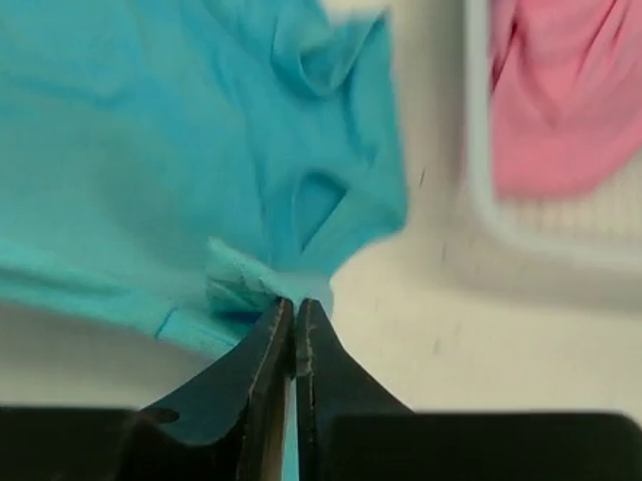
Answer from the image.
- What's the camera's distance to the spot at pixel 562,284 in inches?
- Around 17.4 in
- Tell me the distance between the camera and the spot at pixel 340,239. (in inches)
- Around 16.2 in
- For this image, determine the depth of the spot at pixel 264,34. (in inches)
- Around 17.1 in
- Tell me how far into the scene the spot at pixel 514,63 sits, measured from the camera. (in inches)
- Around 15.9 in
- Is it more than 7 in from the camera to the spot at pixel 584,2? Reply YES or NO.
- YES
